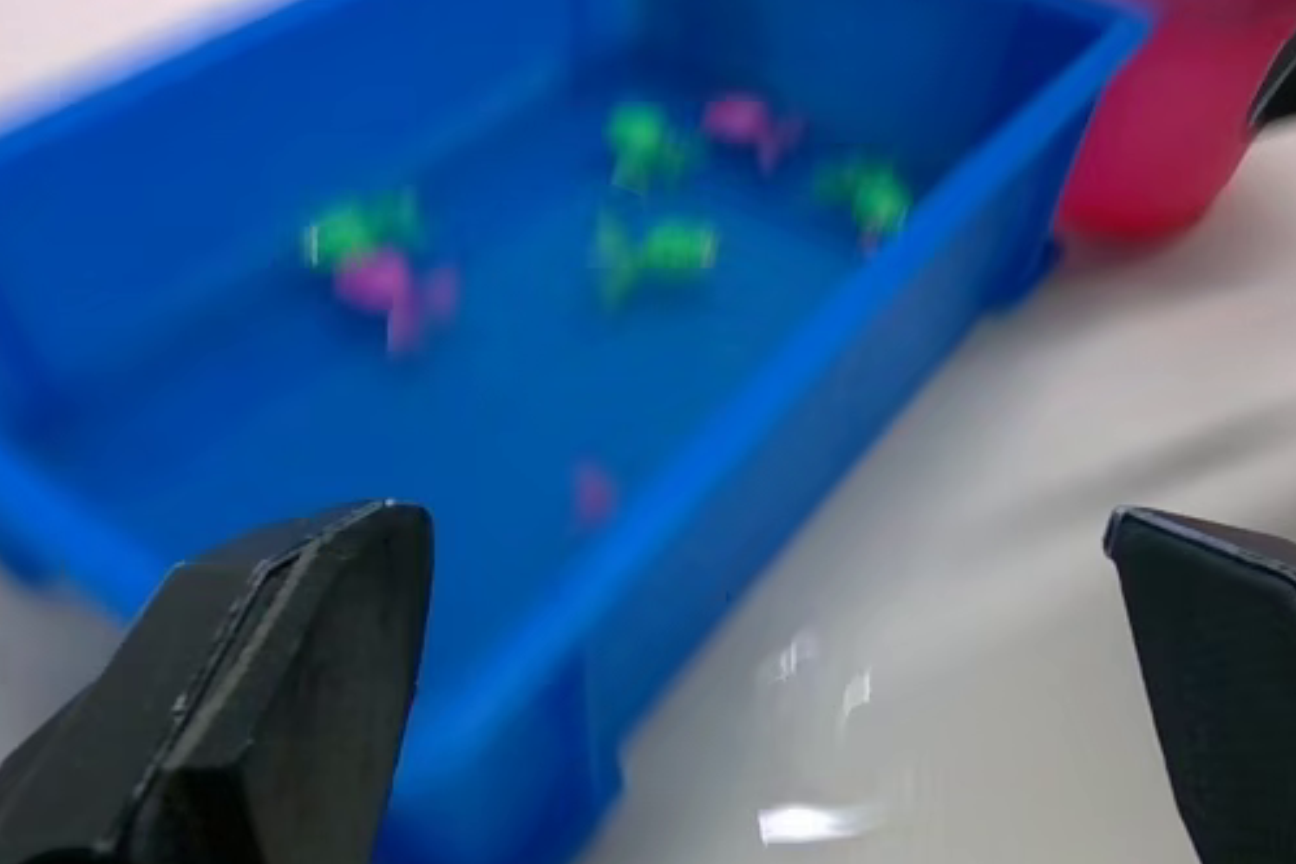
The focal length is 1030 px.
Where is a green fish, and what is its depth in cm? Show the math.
Position in the image: (677, 248)
Endpoints: (599, 261), (714, 261)
Apparent size = 714 - 599 = 115 px
True size ~ 3.6 cm
Distance from the camera = focal length * true size / apparent size = 1030 * 3.6 / 115 = 32.2 cm
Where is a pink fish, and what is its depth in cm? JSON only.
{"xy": [376, 284], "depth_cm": 30.0}
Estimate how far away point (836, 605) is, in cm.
25.9
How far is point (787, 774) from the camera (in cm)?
23.0
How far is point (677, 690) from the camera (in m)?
0.242
